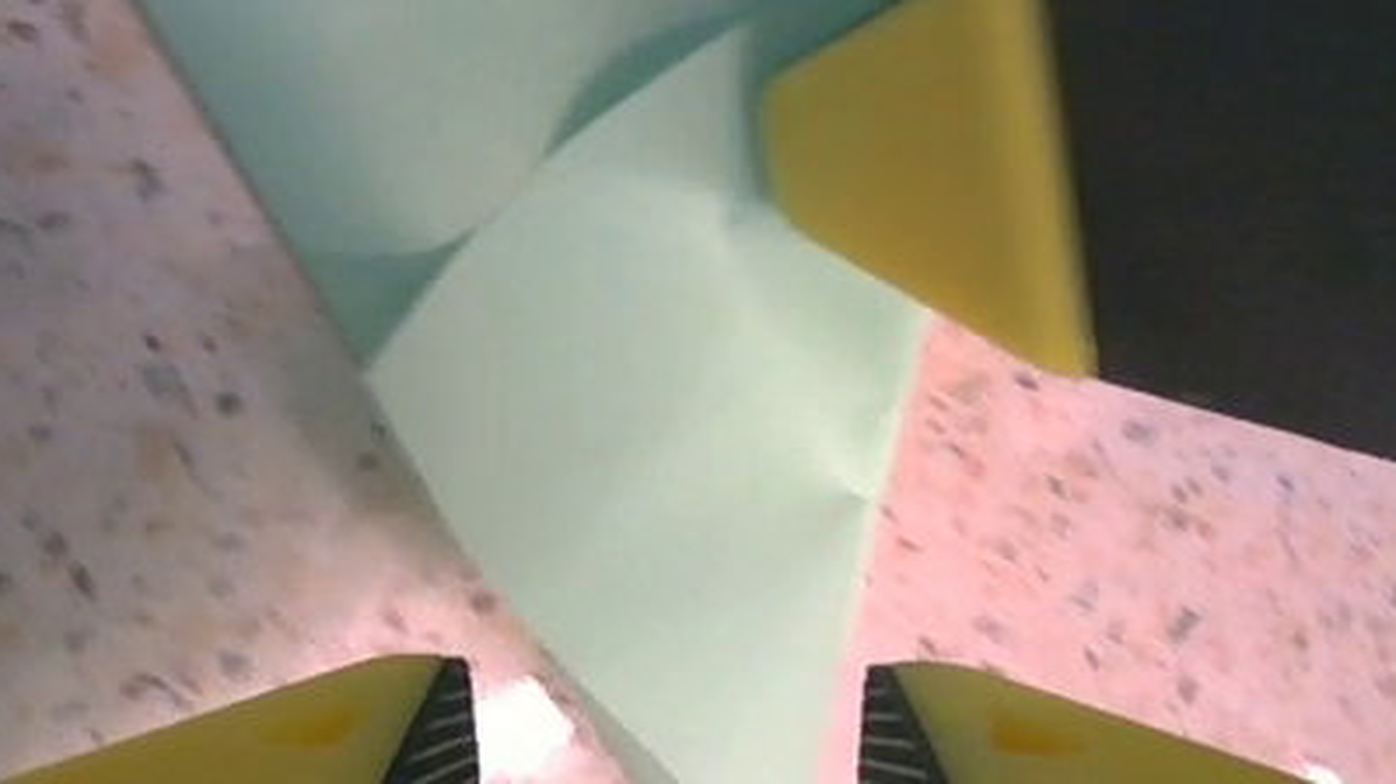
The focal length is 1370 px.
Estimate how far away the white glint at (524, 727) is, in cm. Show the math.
Physical size ≈ 1.0 cm
Edges: (524, 680), (524, 778)
Apparent size = 778 - 680 = 98 px
Depth = focal length · physical size / apparent size = 1370 · 1.0 / 98 = 14.0 cm
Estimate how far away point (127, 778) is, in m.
0.070
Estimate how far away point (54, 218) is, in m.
0.116
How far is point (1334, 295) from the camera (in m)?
0.097
